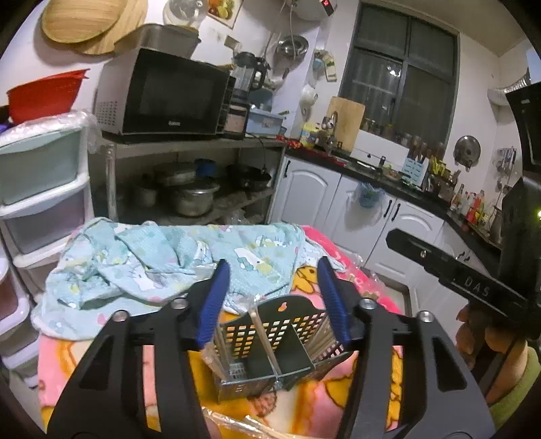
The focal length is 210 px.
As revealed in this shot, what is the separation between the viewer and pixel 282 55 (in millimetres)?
1326

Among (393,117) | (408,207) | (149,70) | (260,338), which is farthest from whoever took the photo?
(393,117)

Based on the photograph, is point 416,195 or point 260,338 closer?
point 260,338

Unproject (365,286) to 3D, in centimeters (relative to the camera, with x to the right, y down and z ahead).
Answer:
(25.9, 19.6, 50.2)

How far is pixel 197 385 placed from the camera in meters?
0.211

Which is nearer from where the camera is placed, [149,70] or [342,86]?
[149,70]

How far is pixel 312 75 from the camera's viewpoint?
1504mm

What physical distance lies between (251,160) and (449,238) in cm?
150.5

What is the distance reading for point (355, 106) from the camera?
1554 millimetres

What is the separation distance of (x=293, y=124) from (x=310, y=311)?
162.7 centimetres

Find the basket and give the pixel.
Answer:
[270, 337]

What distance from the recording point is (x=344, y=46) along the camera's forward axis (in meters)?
1.401

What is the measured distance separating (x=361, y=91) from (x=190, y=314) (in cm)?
220.7

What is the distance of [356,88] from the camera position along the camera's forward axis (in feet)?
5.412

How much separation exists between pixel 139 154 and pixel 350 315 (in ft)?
2.011

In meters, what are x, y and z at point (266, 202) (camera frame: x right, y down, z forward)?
(-0.027, -0.094, 1.563)

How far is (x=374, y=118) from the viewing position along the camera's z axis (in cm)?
162.1

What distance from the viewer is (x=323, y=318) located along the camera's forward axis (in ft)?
0.865
